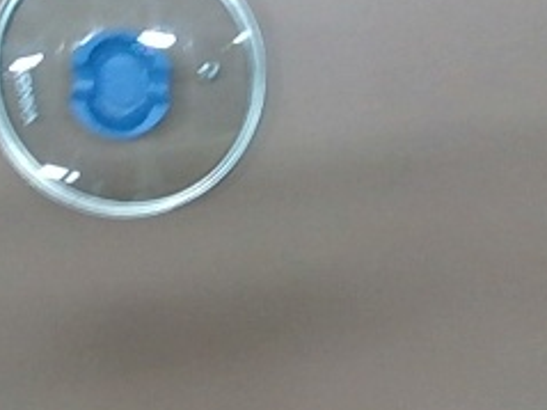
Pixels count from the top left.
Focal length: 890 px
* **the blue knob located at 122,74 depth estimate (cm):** 50
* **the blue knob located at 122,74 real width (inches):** 2
